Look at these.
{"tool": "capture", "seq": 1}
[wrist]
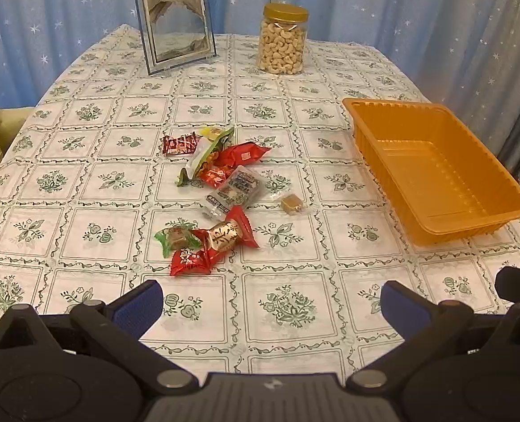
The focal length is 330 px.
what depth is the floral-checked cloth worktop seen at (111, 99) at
The camera sees the floral-checked cloth worktop seen at (111, 99) at a depth of 20.8 in.
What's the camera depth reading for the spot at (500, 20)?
Seen from the camera, the spot at (500, 20) lies at a depth of 32.9 in.
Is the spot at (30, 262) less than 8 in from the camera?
No.
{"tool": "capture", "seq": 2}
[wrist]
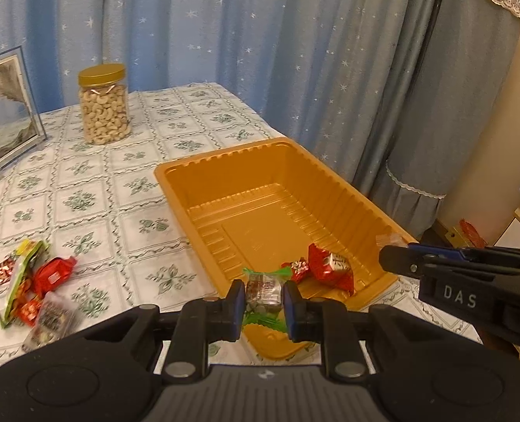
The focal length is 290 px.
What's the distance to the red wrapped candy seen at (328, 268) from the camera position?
The red wrapped candy seen at (328, 268) appears at a camera distance of 11.1 in.
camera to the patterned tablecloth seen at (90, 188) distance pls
From the viewpoint of this photo, the patterned tablecloth seen at (90, 188) is 15.1 in away.
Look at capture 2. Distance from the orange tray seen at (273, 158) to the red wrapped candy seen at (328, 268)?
Measured in 3D, the distance from the red wrapped candy seen at (328, 268) to the orange tray seen at (273, 158) is 8.0 in.
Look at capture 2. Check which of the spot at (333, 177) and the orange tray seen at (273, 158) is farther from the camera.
Between the spot at (333, 177) and the orange tray seen at (273, 158), the one lying at greater depth is the orange tray seen at (273, 158).
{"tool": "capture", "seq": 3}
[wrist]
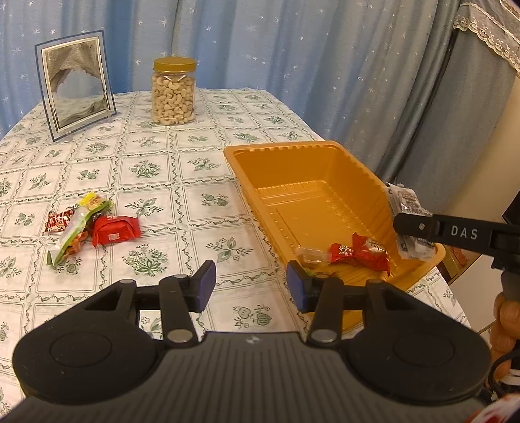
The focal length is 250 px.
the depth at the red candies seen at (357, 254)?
The camera sees the red candies seen at (357, 254) at a depth of 11.0 in.
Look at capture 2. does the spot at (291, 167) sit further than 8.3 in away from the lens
Yes.
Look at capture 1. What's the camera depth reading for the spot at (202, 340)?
Measured from the camera, the spot at (202, 340) is 10.8 in away.
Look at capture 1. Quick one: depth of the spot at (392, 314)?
The z-distance from the camera to the spot at (392, 314) is 4.8 in.
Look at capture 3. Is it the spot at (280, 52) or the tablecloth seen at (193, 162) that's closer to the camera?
From the camera's viewpoint, the closer of the spot at (280, 52) and the tablecloth seen at (193, 162) is the tablecloth seen at (193, 162).
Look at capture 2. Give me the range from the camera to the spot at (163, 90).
The camera is separated from the spot at (163, 90) by 28.2 in.
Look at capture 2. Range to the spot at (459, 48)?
In camera coordinates, the spot at (459, 48) has a depth of 30.2 in.
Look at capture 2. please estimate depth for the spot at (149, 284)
The spot at (149, 284) appears at a camera distance of 11.3 in.
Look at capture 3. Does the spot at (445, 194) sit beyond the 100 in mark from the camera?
No.
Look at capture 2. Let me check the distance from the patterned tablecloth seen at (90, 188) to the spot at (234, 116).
Between the patterned tablecloth seen at (90, 188) and the spot at (234, 116), the distance is 13.2 in.
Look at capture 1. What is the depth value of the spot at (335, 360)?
Along the camera's viewing axis, the spot at (335, 360) is 10.5 in out.
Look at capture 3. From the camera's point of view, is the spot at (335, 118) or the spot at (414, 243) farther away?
Of the spot at (414, 243) and the spot at (335, 118), the one sitting further away is the spot at (335, 118).
